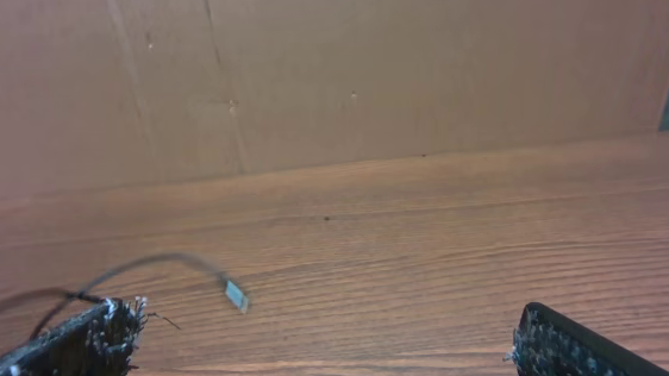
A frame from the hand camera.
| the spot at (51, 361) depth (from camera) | 6.5 centimetres |
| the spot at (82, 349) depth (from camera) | 7.2 centimetres |
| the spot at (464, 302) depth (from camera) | 33.5 centimetres |
